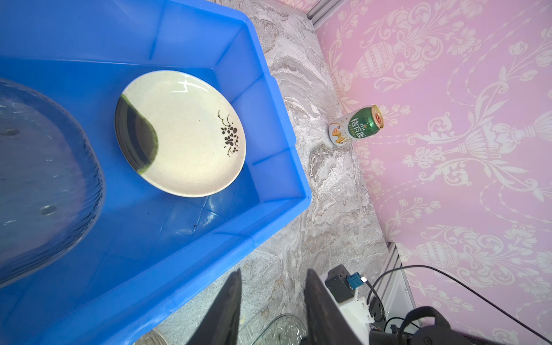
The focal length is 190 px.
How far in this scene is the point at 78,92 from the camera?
0.194 meters

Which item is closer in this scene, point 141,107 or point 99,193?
point 99,193

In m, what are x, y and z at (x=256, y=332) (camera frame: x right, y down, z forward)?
(-0.025, 0.214, 0.272)

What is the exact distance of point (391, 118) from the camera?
0.557m

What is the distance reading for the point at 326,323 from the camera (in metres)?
0.062

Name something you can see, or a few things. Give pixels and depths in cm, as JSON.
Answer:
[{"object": "translucent greyish plate", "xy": [44, 179], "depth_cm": 16.2}]

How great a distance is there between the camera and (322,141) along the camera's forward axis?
483mm

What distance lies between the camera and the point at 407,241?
62.0 cm

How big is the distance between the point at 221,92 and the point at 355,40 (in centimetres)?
47.5

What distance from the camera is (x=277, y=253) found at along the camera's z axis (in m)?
0.323

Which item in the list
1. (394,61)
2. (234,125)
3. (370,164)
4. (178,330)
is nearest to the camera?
(178,330)

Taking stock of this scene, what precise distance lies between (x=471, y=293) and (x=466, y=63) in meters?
0.568

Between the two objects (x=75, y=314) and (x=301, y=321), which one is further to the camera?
(x=301, y=321)

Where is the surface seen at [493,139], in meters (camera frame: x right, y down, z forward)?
(0.496, -0.064, 0.436)

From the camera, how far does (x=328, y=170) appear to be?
1.554ft

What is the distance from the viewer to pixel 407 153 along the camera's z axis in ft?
1.817

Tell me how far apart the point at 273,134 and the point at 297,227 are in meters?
0.187

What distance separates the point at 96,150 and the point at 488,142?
2.351 ft
